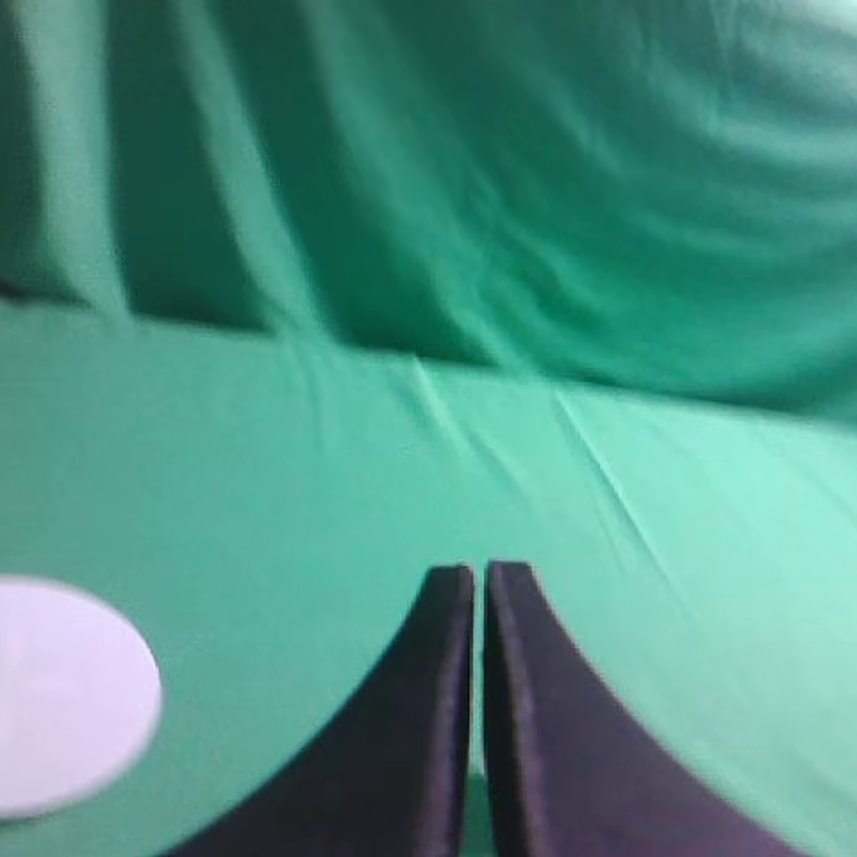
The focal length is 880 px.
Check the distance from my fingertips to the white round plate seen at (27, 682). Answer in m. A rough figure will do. It measures 0.32 meters.
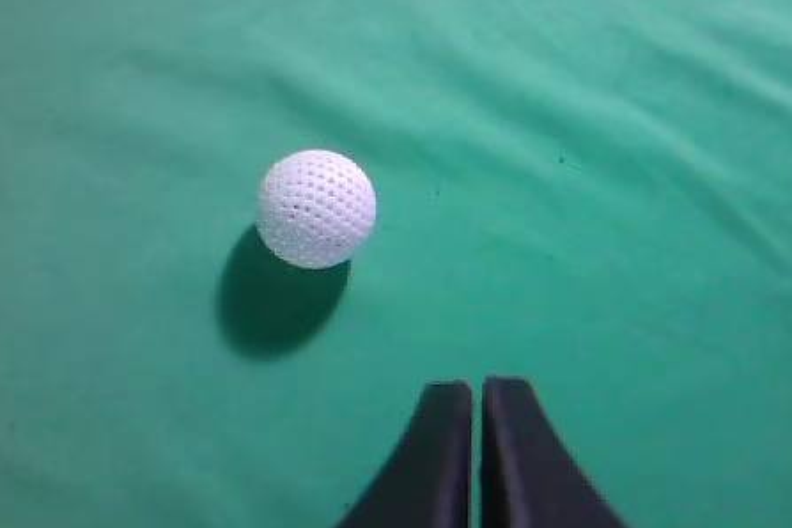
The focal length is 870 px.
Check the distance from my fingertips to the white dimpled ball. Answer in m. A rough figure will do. It measures 0.17 meters.
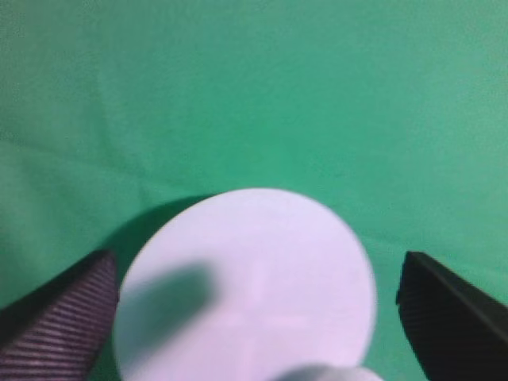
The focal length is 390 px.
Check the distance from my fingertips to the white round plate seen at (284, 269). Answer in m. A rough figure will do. It measures 0.07 meters.
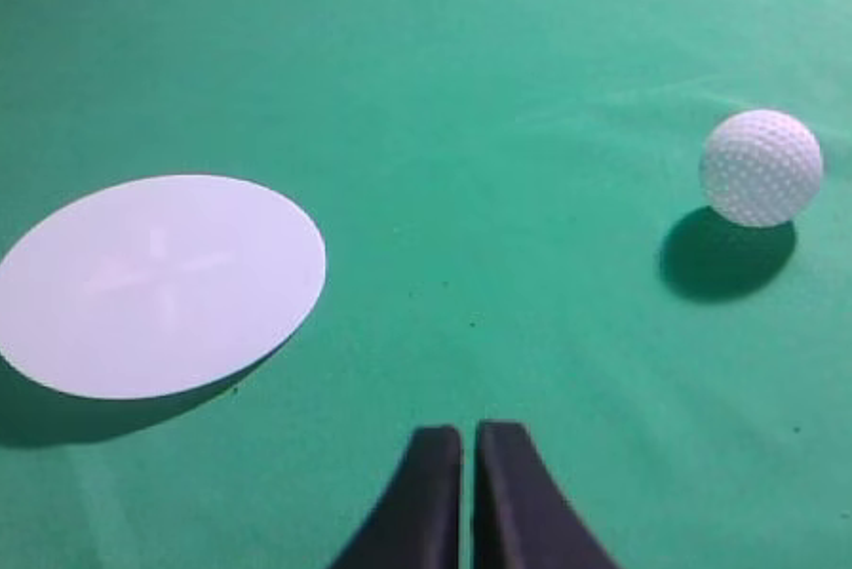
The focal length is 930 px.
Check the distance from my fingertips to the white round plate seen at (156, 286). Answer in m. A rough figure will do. It measures 0.25 meters.
